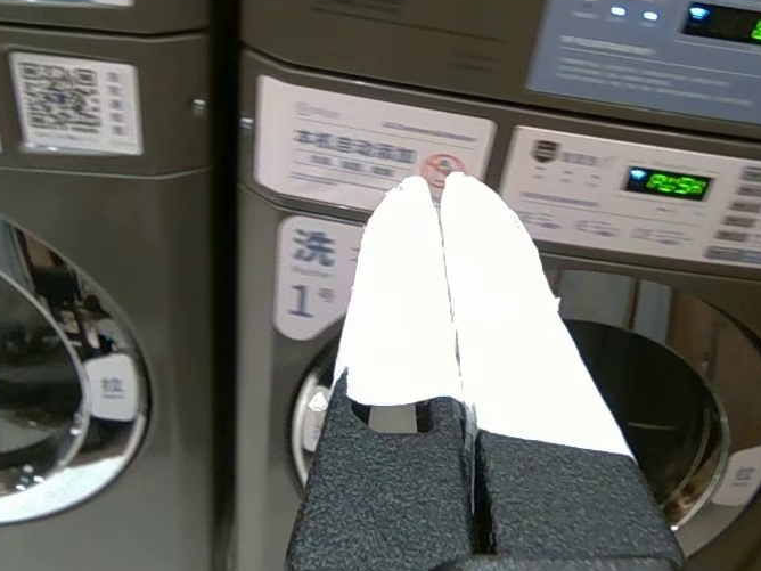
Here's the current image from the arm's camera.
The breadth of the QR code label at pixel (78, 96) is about 99 mm.
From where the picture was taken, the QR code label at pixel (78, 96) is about 621 mm away.
